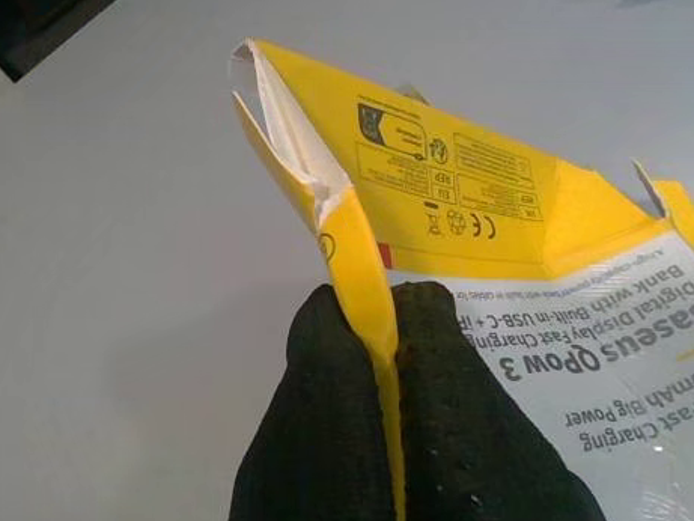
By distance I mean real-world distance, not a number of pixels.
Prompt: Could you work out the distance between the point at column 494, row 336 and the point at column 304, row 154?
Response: About 0.057 meters.

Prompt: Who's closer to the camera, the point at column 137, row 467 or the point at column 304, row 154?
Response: The point at column 304, row 154.

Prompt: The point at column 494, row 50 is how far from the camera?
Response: About 0.279 meters.

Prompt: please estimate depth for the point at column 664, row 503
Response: About 0.111 meters.

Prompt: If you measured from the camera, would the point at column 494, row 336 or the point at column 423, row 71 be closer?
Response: The point at column 494, row 336.

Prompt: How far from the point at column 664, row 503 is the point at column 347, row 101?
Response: About 0.094 meters.

